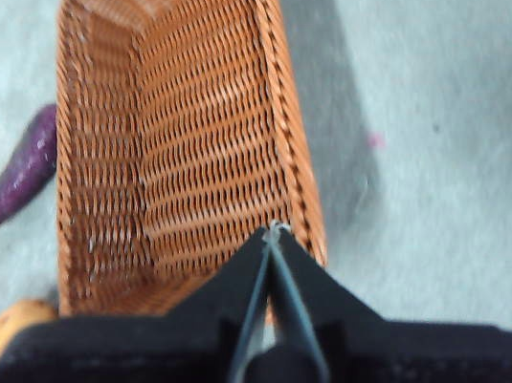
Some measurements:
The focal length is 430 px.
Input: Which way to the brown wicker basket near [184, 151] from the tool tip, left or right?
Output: The brown wicker basket near [184, 151]? left.
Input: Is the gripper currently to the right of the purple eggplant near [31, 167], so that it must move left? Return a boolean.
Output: true
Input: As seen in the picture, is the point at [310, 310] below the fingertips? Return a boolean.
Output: True.
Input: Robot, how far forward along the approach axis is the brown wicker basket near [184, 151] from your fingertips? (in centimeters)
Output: About 18.7 cm.
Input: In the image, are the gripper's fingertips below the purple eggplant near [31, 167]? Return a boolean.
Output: True.
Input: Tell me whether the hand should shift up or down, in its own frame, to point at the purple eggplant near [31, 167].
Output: For pointing at the purple eggplant near [31, 167], the required vertical shift in gripper coordinates is down.
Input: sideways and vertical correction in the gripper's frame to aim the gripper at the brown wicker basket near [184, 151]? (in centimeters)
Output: Go 6.8 cm to the left and 4.4 cm down.
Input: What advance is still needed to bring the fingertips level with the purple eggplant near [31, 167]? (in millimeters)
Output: The purple eggplant near [31, 167]: 239 mm.
